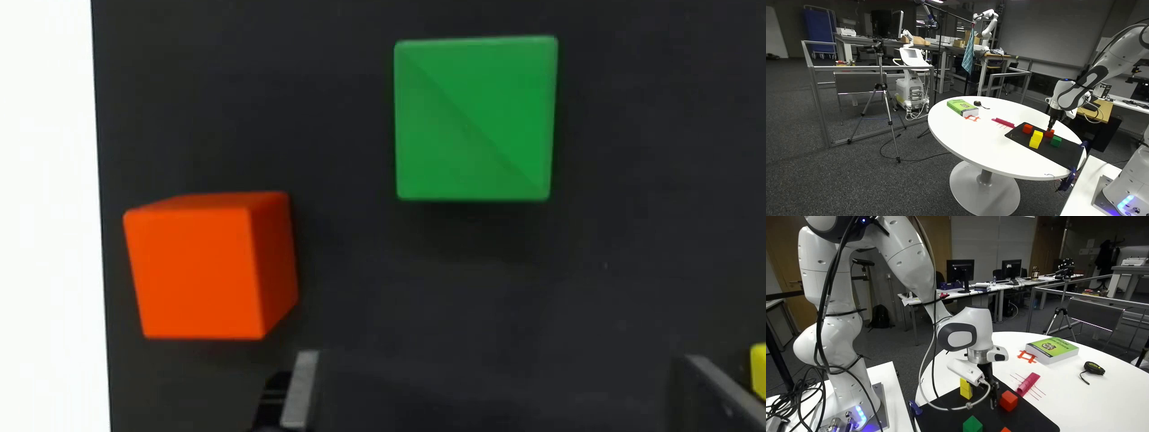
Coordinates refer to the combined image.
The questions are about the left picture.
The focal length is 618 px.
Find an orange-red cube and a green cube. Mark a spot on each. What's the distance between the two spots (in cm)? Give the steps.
Orange-red cube: pixel (210, 266), depth ≈ 22.2 cm
Green cube: pixel (475, 118), depth ≈ 19.3 cm
Gap in the image plane ≈ 10.1 cm
Depth gap = 22.2 - 19.3 = 2.9 cm
Total distance = √(gap in the image plane² + depth gap²) = √(10.1² + 2.9²) = 10.5 cm
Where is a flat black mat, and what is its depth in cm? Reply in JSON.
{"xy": [624, 281], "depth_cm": 24.9}
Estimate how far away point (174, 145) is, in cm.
26.6
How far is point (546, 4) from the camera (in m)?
0.225
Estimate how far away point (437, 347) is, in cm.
27.1
